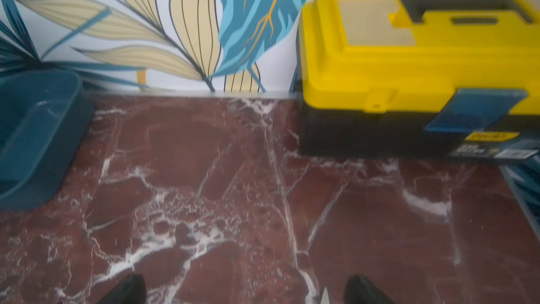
Which way, up or down in its own camera frame, should the end effector shift to point directly at the yellow-lidded black toolbox seen at column 413, row 65?
up
Looking at the gripper, is the yellow-lidded black toolbox seen at column 413, row 65 off to its left or its right?
right
Determine if the end effector, advanced 13 in along its pointing direction, would still be short of the yellow-lidded black toolbox seen at column 413, row 65. Answer yes or no.
no
